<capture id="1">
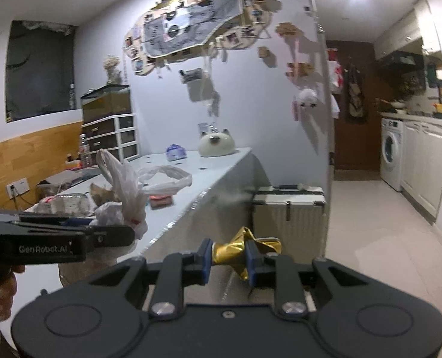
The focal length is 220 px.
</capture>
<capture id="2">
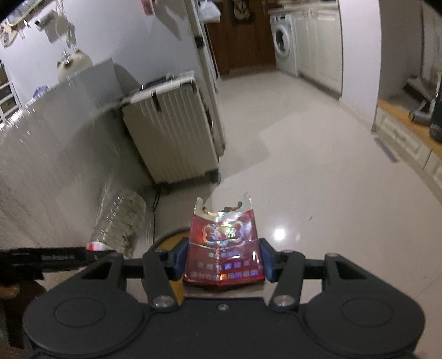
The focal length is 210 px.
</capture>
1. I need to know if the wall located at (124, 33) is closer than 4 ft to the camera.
yes
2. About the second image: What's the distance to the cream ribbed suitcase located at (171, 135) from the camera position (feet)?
2.8 ft
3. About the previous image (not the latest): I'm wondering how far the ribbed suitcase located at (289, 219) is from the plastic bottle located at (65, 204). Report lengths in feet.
2.9 ft
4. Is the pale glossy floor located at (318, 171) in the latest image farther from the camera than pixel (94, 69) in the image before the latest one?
no
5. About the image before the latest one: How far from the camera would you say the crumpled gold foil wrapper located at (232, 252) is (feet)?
0.4 ft
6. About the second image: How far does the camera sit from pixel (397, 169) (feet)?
2.8 ft
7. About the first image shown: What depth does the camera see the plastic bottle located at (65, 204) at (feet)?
1.6 ft
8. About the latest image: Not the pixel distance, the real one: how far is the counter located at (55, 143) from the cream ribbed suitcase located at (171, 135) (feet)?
1.8 ft
